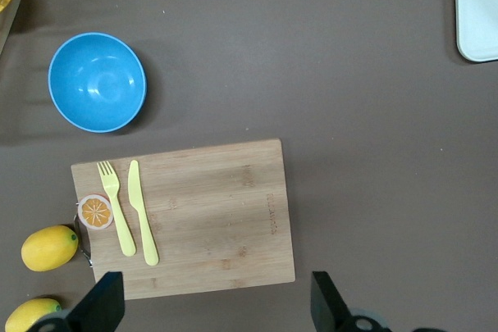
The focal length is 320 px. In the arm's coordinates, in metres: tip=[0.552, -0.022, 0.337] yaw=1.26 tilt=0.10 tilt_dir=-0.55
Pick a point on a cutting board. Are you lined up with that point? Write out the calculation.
Cutting board: pixel (216, 202)
Where the gripper would land: (236, 158)
Error right in the image ≈ -0.033 m
Error up in the image ≈ -0.070 m
Image right, in the arm's axes = (cos(yaw), sin(yaw)) = (cos(1.26), sin(1.26)) = (0.306, 0.952)
Image up, in the arm's axes = (-sin(yaw), cos(yaw)) = (-0.952, 0.306)
Move = error right · image right + error up · image up = -0.033 · (0.306, 0.952) + (-0.070) · (-0.952, 0.306) = (0.057, -0.053) m
New position = tip + move = (0.552, -0.022) + (0.057, -0.053) = (0.609, -0.075) m
Length of the move = √(0.057² + (-0.053)²) = 0.078 m
Lined up (within 0.02 m)? 0.078 ≥ 0.02, so no
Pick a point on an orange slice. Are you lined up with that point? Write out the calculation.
Orange slice: pixel (93, 211)
Where the gripper would land: (236, 158)
Error right in the image ≈ -0.228 m
Error up in the image ≈ -0.081 m
Image right, in the arm's axes = (cos(yaw), sin(yaw)) = (cos(1.26), sin(1.26)) = (0.306, 0.952)
Image up, in the arm's axes = (-sin(yaw), cos(yaw)) = (-0.952, 0.306)
Move = error right · image right + error up · image up = -0.228 · (0.306, 0.952) + (-0.081) · (-0.952, 0.306) = (0.007, -0.242) m
New position = tip + move = (0.552, -0.022) + (0.007, -0.242) = (0.559, -0.264) m
Length of the move = √(0.007² + (-0.242)²) = 0.242 m
Lined up (within 0.02 m)? 0.242 ≥ 0.02, so no
